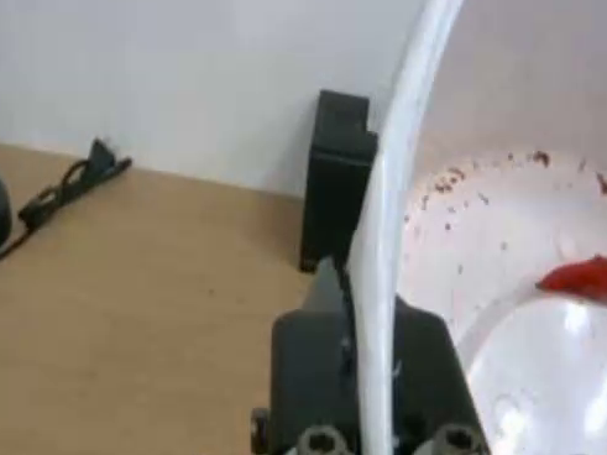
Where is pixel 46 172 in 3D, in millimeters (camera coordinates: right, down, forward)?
(-279, -44, 654)

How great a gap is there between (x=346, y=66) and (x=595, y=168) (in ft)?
1.389

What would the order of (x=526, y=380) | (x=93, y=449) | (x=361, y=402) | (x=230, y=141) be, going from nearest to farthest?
(x=361, y=402)
(x=526, y=380)
(x=93, y=449)
(x=230, y=141)

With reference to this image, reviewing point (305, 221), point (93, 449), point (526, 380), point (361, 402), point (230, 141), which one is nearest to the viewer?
point (361, 402)

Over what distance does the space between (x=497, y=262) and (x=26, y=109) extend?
607mm

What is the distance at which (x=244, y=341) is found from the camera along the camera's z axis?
485mm

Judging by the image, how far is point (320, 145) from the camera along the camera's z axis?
1.734ft

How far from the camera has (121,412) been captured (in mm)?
415

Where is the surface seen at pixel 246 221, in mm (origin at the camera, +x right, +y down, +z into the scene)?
(-58, -3, 622)

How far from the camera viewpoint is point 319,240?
0.552 m

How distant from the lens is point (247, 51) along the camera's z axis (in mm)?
630

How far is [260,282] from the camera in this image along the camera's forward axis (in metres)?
0.548

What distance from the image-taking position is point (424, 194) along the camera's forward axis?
205 mm

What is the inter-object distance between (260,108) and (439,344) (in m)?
0.538

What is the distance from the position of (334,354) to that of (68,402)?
0.352 meters

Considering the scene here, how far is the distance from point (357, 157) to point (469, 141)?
0.318m

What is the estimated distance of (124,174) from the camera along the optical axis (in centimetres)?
66.6

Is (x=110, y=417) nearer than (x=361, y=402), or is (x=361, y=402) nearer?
(x=361, y=402)

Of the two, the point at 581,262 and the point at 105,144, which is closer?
the point at 581,262

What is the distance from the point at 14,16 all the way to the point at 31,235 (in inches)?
7.71

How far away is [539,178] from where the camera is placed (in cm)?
21.6

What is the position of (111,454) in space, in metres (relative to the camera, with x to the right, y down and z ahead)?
(-0.127, 0.113, 0.387)
